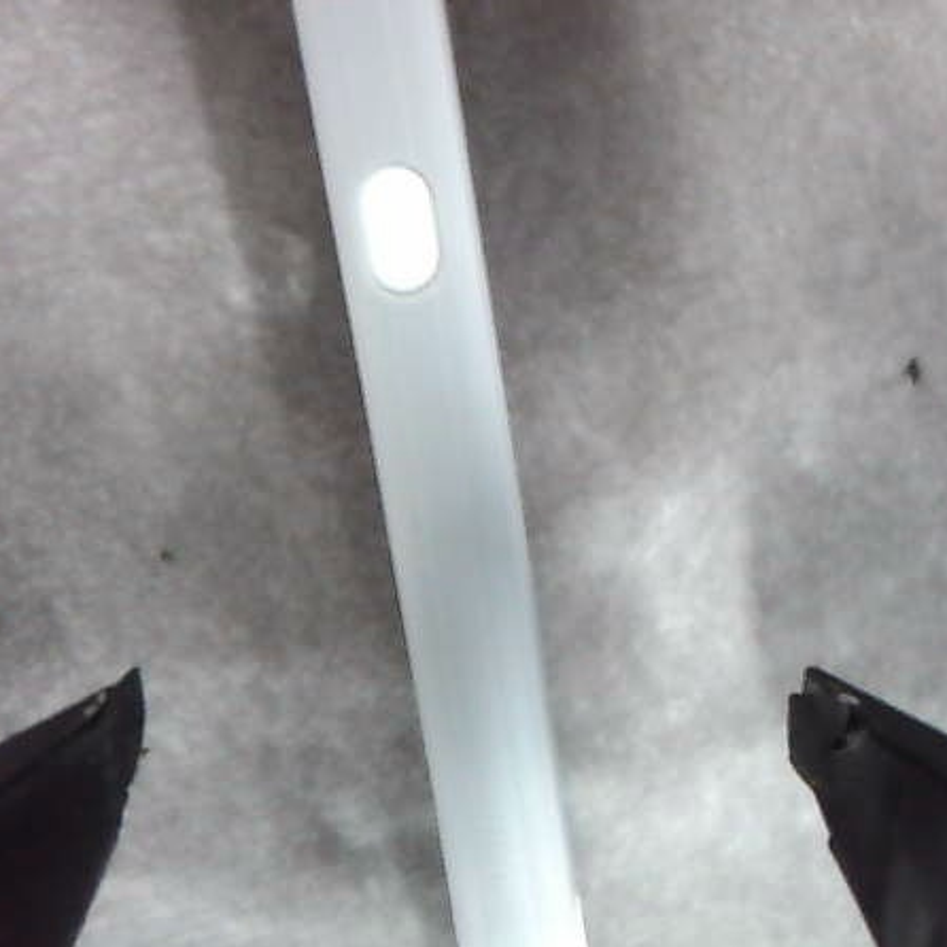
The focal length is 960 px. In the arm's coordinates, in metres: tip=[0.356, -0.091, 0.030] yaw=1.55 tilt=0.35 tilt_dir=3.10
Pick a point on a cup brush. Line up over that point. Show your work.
Cup brush: pixel (438, 534)
Spot straight below the gripper: (472, 699)
Gap right in the picture ≈ -0.004 m
Gap up in the picture ≈ 0.023 m
Picture right, in the arm's axes = (cos(yaw), sin(yaw)) = (cos(1.55), sin(1.55)) = (0.021, 1.000)
Picture up, in the arm's axes = (-sin(yaw), cos(yaw)) = (-1.000, 0.021)
Move = gap right * picture right + gap up * picture up = -0.004 * (0.021, 1.000) + 0.023 * (-1.000, 0.021) = (-0.023, -0.004) m
Goal = tip + move = (0.356, -0.091) + (-0.023, -0.004) = (0.333, -0.095) m
Distance to move = sqrt((-0.023)^2 + (-0.004)^2) = 0.023 m
Lined up to begin with (within 0.02 m)? 0.023 >= 0.02, so no
